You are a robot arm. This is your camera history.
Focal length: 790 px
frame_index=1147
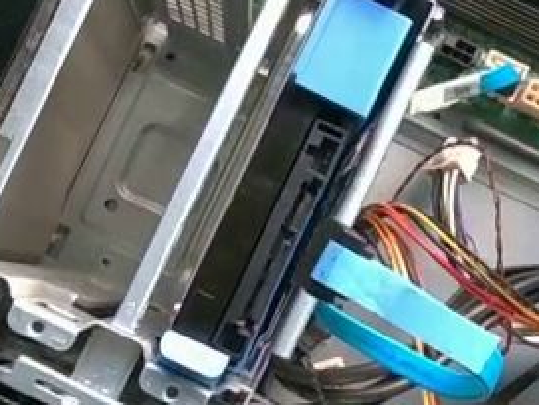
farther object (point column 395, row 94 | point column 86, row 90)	Point column 86, row 90.
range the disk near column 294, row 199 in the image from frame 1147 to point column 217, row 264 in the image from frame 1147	25 mm.
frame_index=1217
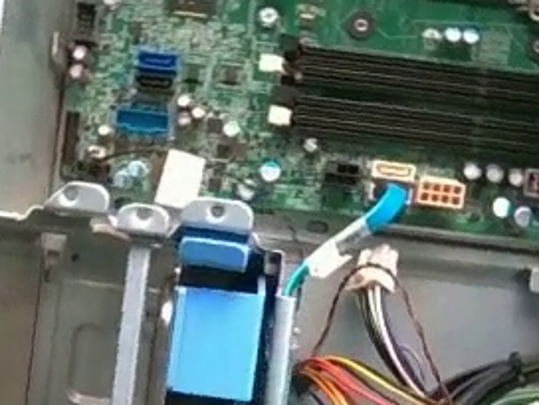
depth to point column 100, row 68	338 mm.
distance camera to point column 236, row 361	190 mm.
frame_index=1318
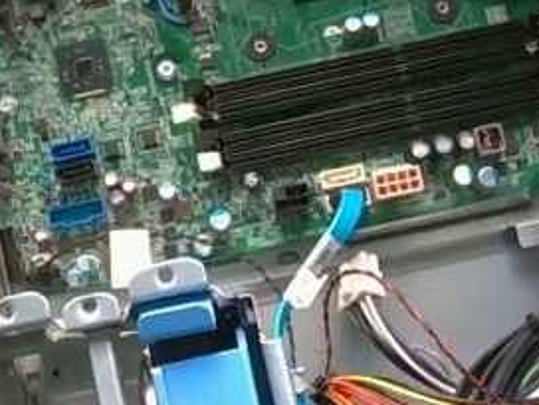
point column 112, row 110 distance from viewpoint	323 mm.
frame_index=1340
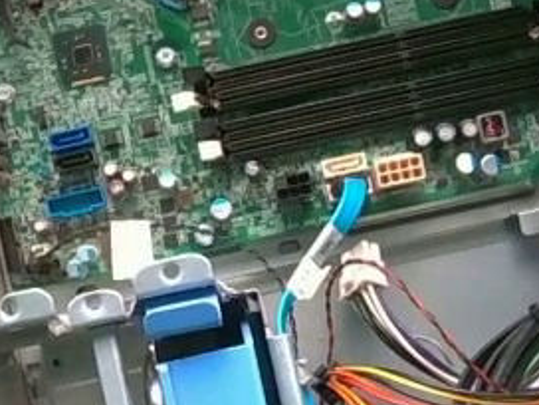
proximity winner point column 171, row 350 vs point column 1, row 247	Point column 171, row 350.
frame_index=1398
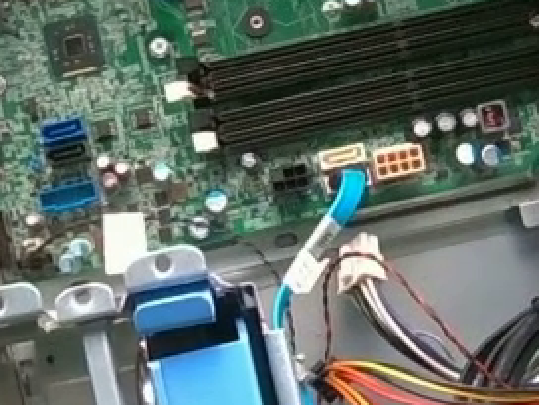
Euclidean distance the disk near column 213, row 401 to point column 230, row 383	5 mm.
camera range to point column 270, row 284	316 mm.
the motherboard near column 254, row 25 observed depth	317 mm.
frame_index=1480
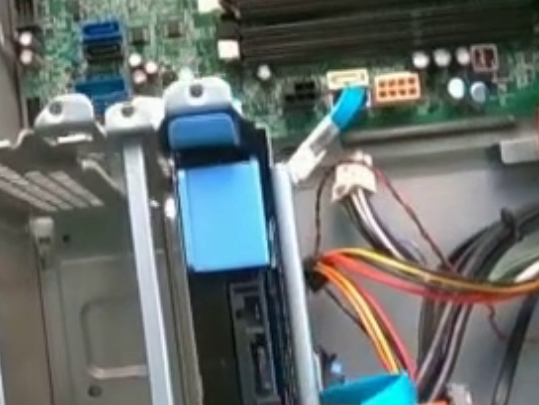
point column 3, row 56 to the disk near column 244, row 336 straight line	193 mm.
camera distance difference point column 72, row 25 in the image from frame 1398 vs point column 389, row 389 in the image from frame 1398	70 mm.
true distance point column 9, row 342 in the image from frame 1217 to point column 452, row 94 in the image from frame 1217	206 mm.
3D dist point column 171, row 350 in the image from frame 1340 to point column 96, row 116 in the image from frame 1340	170 mm.
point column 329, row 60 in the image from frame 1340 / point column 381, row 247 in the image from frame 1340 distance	78 mm.
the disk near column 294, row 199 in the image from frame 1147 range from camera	193 mm.
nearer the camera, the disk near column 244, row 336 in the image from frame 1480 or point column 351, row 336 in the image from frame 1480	The disk near column 244, row 336 in the image from frame 1480.
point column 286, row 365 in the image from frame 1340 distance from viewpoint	178 mm.
